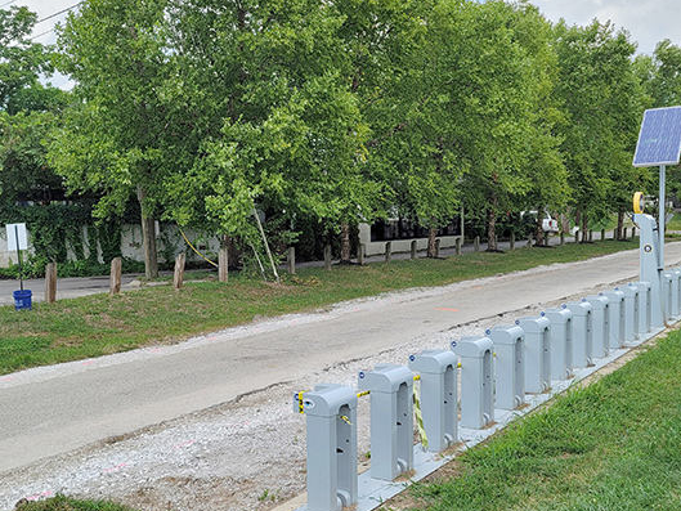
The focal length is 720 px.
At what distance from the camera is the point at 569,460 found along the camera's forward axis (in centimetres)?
536

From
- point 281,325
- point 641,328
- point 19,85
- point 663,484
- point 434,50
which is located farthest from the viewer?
point 19,85

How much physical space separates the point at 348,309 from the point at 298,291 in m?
2.53

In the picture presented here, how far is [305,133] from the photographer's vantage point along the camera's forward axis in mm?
17650

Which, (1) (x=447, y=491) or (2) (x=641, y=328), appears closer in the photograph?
(1) (x=447, y=491)

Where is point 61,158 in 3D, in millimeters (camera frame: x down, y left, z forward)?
(-2574, 7472, 19432)

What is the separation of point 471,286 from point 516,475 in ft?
53.6

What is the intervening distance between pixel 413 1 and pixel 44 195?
17022 millimetres

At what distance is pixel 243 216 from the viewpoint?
17.2 meters

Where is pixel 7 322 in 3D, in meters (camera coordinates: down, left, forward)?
(1.23, 6.10, 13.22)

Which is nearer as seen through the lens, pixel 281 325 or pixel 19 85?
pixel 281 325

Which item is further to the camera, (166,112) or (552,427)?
(166,112)

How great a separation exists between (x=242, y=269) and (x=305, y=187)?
310cm

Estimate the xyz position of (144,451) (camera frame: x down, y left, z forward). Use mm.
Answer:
(1778, 1776, 6508)

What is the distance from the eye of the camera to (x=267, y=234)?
2098cm

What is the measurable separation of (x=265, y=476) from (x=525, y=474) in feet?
6.64

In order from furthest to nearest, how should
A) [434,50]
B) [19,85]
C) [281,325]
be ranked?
[19,85] > [434,50] > [281,325]

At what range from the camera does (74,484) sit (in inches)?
224

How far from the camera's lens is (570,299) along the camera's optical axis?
55.3ft

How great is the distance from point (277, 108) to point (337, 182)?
292cm

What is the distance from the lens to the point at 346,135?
19.5 metres

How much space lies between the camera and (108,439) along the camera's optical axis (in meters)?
6.96

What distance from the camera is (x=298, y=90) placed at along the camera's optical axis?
1793cm
